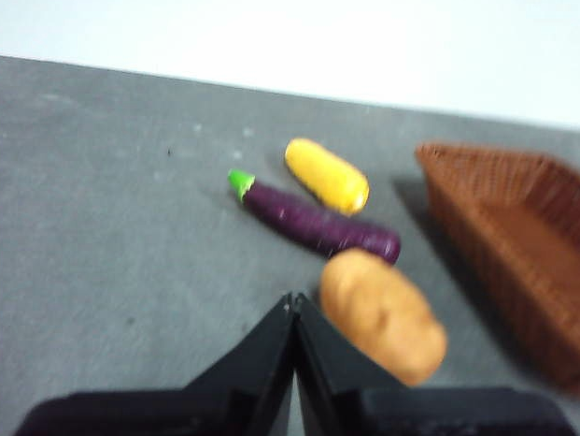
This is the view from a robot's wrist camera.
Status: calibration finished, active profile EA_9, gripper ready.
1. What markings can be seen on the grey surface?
It has scattered pale and dark specks and smudges.
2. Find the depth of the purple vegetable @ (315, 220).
360 mm.
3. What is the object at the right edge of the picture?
It is a brown basket.
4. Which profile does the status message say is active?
EA_9
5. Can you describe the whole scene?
A grey surface holds a long purple eggplant with a green tip, a yellow vegetable and a tan, bread-like item. A brown basket sits at the right, and black gripper fingers reach in from the bottom. The background behind the surface is plain and white.
